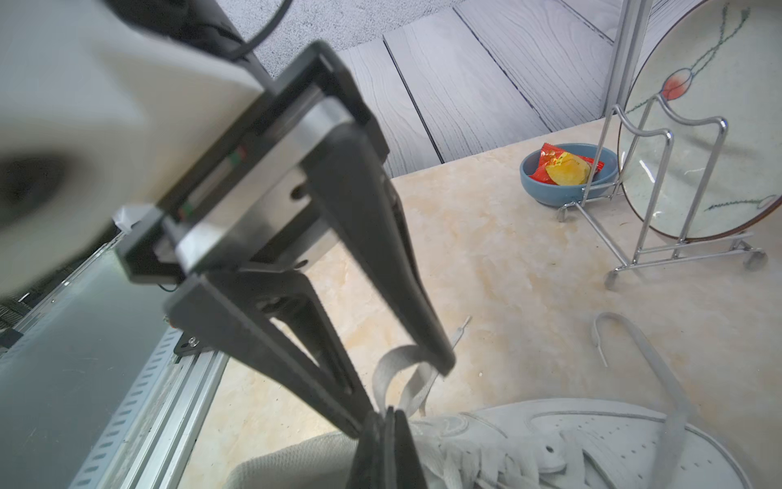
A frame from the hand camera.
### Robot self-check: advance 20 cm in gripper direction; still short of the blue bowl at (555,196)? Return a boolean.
True

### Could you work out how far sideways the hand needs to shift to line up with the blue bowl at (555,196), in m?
Right 0.218 m

